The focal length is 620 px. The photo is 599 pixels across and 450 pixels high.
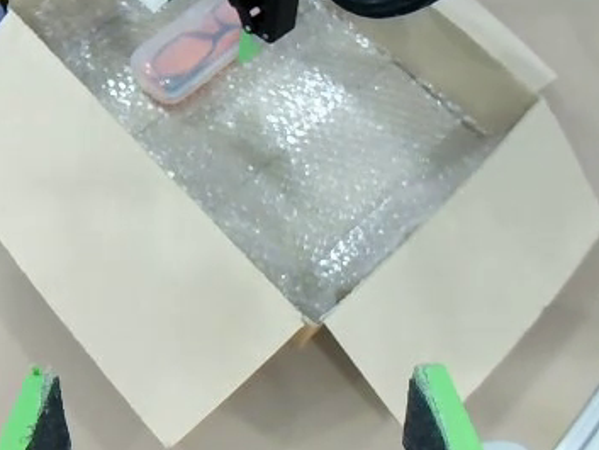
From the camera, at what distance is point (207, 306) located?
392mm

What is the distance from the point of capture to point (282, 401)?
46.0 cm

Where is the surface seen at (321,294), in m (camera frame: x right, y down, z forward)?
(0.017, 0.051, 0.451)

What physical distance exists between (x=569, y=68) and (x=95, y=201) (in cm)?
48.3

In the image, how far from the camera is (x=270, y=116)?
526 millimetres

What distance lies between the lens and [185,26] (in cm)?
53.1

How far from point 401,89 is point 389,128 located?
0.044m

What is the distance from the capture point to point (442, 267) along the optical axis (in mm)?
404

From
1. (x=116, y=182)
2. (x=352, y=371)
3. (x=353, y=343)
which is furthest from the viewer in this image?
(x=352, y=371)

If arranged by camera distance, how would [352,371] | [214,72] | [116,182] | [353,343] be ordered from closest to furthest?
[353,343]
[116,182]
[352,371]
[214,72]

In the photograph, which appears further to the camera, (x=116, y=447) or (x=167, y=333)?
(x=116, y=447)

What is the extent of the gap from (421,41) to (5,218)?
0.376 meters

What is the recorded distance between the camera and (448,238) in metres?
0.406

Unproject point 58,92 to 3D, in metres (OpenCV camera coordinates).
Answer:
(-0.179, -0.100, 0.428)

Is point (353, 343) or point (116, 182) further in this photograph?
point (116, 182)

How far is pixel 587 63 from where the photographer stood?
59.4 cm

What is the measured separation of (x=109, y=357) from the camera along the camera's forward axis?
0.404 m

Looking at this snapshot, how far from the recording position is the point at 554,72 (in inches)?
20.76

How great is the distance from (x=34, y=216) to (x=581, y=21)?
589 millimetres

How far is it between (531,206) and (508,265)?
4.8cm

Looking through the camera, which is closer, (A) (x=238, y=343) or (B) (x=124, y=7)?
(A) (x=238, y=343)

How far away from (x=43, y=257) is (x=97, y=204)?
59 mm

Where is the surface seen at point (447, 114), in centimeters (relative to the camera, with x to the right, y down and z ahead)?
(13.5, -9.8, 54.2)
